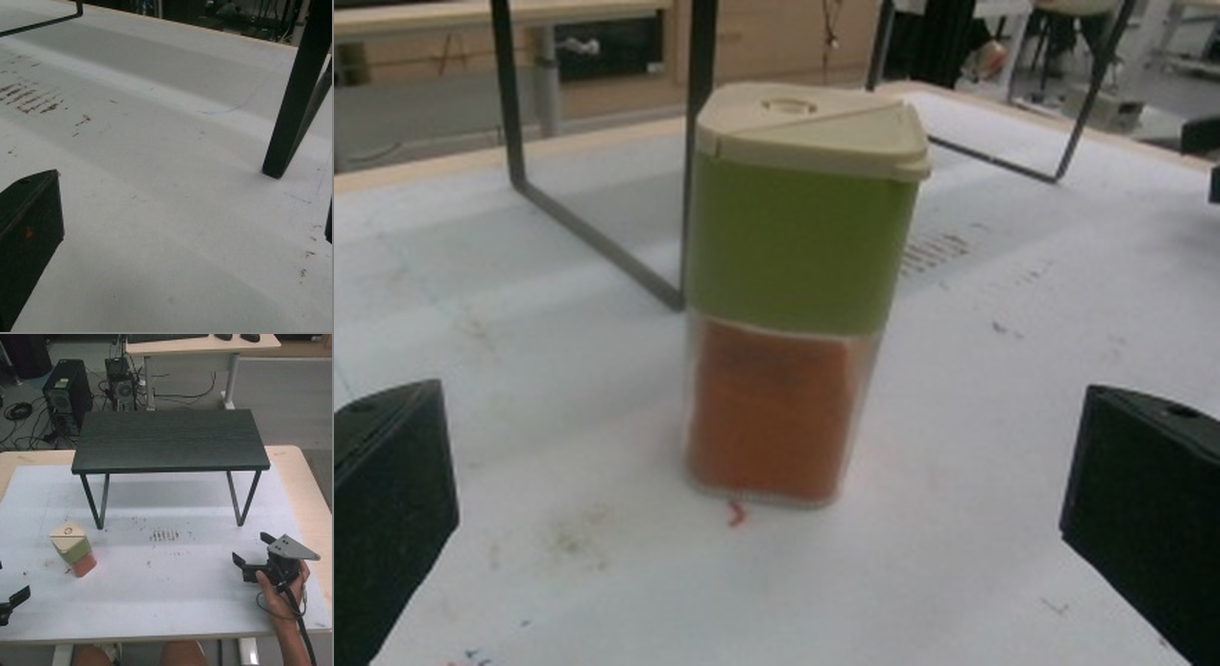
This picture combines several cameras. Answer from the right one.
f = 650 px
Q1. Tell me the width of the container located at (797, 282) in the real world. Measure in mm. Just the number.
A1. 56

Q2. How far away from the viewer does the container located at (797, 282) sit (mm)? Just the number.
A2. 175

